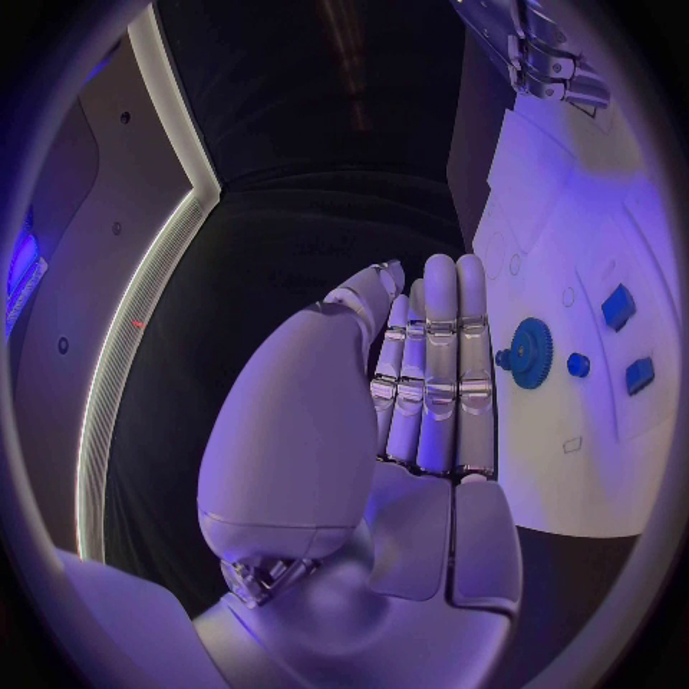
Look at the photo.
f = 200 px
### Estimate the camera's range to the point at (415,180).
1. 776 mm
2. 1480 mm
1

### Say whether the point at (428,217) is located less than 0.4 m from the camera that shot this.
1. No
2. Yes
1

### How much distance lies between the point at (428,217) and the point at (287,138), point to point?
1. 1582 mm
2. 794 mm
2

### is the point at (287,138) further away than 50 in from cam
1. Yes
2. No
2

